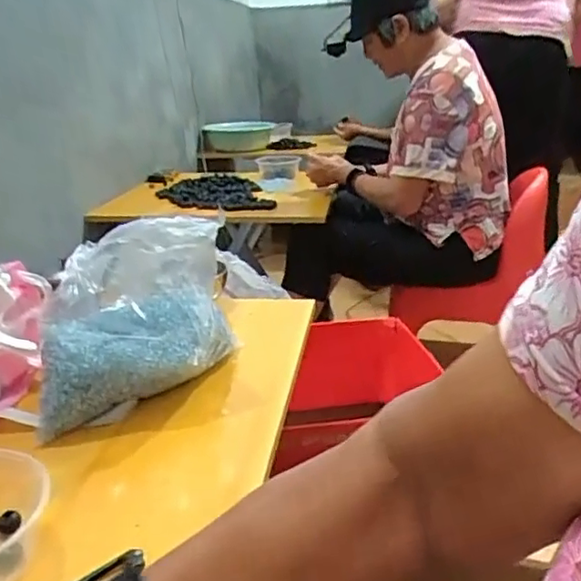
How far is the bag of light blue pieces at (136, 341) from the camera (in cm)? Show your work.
Endpoints: (218, 222), (42, 440)
True span ≈ 29.3 cm
Span in the image = √((218 − 42)² + (440 − 222)²) = 280 px
Focal length ≈ 620 px
Depth = focal length × true span ÷ span in the image = 620 × 29.3 ÷ 280 = 64.9 cm
